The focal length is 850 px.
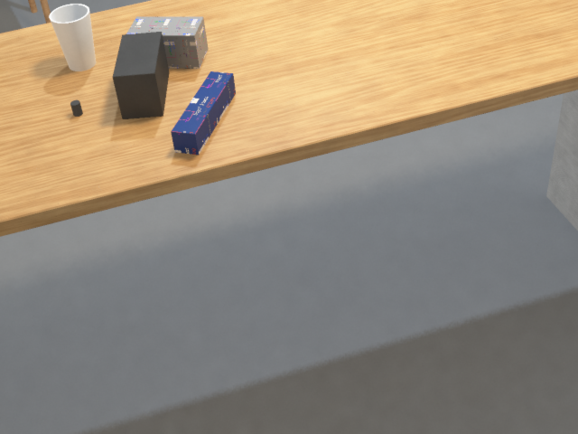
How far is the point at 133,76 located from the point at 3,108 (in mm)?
280

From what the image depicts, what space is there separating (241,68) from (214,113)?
0.607 feet

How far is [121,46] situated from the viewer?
4.822 feet

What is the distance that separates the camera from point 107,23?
172.0 cm

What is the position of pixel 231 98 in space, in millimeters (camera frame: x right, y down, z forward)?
(-99, -204, 1469)

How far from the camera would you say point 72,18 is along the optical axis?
1.575 metres

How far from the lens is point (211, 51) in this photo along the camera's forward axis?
1.603 metres

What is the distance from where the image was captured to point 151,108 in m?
1.438

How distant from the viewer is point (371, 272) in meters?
2.375

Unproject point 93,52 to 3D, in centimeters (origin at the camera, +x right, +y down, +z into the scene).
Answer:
(-36.5, -30.6, 158.3)

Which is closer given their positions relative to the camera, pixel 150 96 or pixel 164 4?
pixel 150 96

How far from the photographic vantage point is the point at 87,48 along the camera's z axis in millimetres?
1560

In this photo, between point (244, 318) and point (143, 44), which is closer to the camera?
point (143, 44)

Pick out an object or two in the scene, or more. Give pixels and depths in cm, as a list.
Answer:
- box [177, 38]: 152.4 cm
- cup [75, 35]: 152.9 cm

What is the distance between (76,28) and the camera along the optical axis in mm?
1520

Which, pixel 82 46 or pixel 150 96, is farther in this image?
pixel 82 46

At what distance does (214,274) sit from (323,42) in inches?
38.83

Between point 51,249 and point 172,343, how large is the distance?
56.6 centimetres
